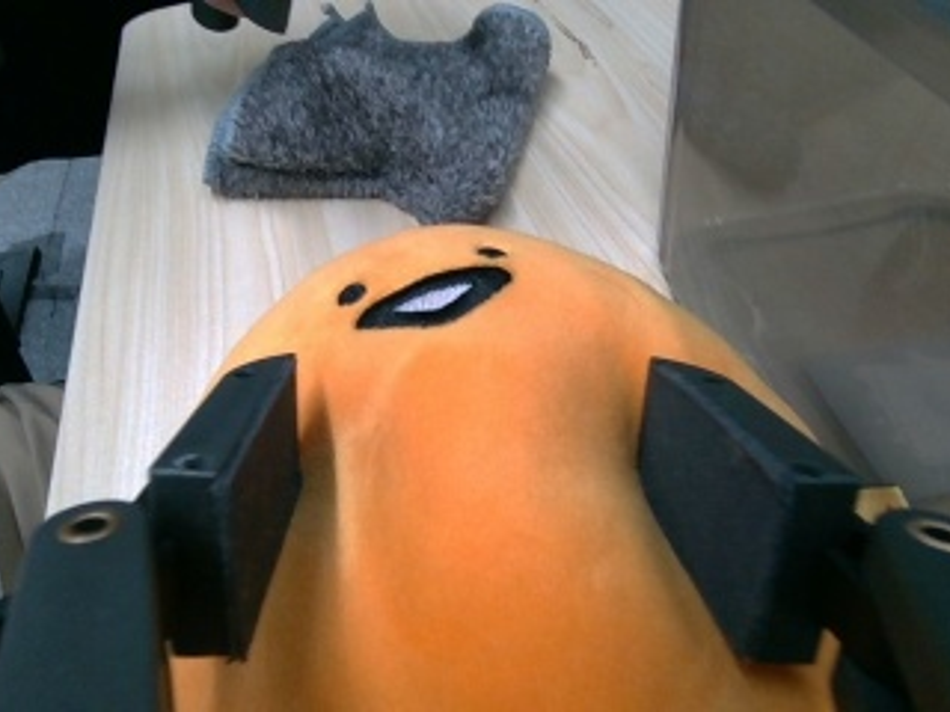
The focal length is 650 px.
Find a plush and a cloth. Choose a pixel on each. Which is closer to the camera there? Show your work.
Plush: at (482, 588), depth ≈ 8.4 cm
Cloth: at (372, 114), depth ≈ 26.6 cm
Compare the depths: 8.4 < 26.6
Closer: plush
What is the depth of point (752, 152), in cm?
15.8
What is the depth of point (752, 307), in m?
0.17
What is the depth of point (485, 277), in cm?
13.1
